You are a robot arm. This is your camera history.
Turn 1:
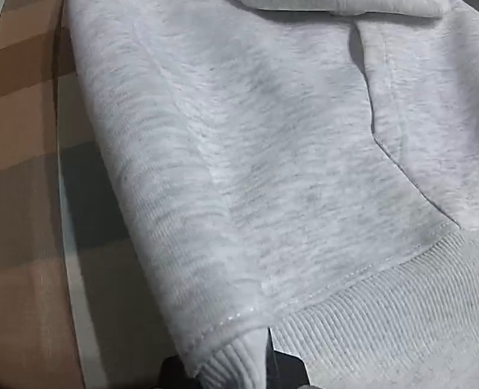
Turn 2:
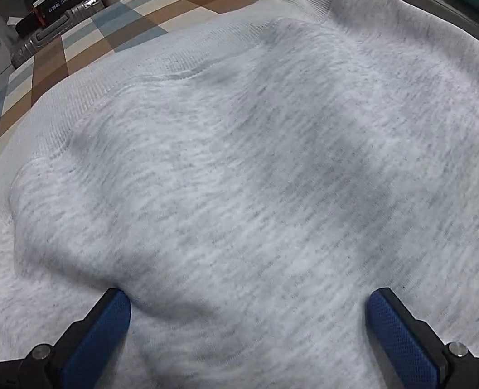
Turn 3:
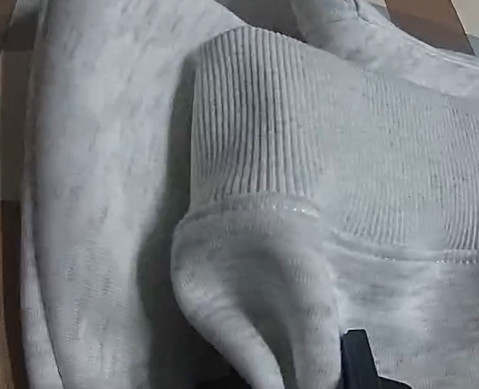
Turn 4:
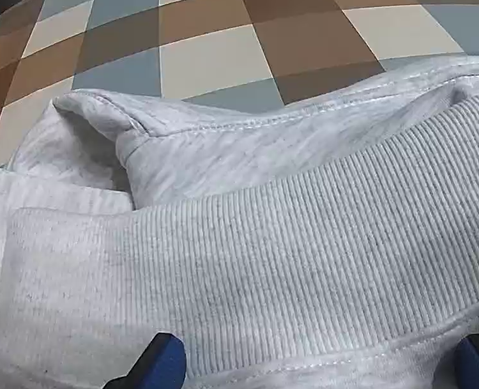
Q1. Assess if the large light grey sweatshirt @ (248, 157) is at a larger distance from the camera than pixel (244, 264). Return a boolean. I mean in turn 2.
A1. True

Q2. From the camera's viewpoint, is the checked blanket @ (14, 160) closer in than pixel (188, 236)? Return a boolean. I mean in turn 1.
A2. False

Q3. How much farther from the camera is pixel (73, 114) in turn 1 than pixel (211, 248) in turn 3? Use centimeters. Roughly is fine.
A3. 5 cm.

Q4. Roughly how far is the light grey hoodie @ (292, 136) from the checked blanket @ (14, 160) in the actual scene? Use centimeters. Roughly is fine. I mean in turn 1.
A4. ~12 cm.

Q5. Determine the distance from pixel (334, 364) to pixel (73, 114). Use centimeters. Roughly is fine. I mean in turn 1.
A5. ~14 cm.

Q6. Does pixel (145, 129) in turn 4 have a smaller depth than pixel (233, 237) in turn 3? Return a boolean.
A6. False

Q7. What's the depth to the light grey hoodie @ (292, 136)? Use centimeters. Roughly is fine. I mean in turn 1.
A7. ~14 cm.

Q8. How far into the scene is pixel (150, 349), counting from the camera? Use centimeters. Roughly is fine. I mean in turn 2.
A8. ~10 cm.

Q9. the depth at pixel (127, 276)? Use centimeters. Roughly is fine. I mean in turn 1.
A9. ~12 cm.

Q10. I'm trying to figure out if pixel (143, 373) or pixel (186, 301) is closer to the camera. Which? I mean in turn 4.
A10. Pixel (143, 373).

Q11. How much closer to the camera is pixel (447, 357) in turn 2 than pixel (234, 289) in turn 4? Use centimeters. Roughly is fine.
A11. 6 cm.

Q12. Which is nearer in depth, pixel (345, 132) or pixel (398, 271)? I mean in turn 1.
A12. Pixel (398, 271).

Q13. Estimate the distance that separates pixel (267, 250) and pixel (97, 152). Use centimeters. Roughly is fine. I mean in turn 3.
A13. ~5 cm.

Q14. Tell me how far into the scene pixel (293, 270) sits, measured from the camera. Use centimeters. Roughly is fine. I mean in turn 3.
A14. ~10 cm.

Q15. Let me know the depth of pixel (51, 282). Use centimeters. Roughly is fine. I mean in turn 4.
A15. ~13 cm.

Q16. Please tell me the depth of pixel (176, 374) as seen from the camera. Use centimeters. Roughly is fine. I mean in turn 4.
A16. ~10 cm.

